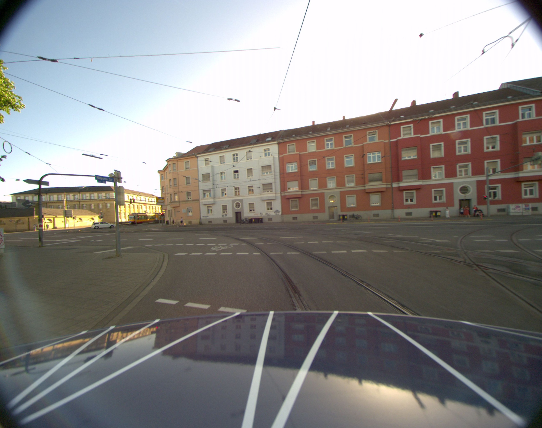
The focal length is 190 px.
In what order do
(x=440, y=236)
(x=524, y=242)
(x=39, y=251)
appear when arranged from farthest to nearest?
1. (x=39, y=251)
2. (x=440, y=236)
3. (x=524, y=242)

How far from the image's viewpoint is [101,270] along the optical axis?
262 inches

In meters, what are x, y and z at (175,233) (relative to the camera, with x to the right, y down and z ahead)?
(-10.66, 1.90, 21.07)

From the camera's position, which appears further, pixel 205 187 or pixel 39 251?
pixel 205 187

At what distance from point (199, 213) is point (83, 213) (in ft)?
165

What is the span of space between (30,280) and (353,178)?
34248 mm

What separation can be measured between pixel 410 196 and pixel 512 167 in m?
12.0

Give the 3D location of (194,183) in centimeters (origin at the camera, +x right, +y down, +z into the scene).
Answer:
(-1667, -713, 4115)

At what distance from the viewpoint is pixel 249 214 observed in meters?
37.5

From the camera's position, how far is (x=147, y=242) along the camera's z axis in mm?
14418

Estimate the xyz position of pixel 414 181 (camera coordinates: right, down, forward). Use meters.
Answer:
(21.21, -5.09, 28.38)

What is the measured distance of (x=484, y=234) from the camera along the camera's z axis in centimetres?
990

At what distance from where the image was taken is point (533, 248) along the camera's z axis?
21.6ft

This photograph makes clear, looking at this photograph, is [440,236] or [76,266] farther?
[440,236]

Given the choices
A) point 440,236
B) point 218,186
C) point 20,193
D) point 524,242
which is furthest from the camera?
point 20,193

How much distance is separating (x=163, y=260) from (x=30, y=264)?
5.85 m

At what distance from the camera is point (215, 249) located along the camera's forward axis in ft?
32.1

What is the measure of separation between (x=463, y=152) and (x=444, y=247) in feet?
98.6

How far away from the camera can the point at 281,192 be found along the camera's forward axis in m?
35.4

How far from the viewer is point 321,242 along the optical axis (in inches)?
386

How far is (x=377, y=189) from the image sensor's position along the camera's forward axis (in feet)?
98.2

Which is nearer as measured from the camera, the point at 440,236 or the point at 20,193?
the point at 440,236

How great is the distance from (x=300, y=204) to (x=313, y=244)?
2525cm
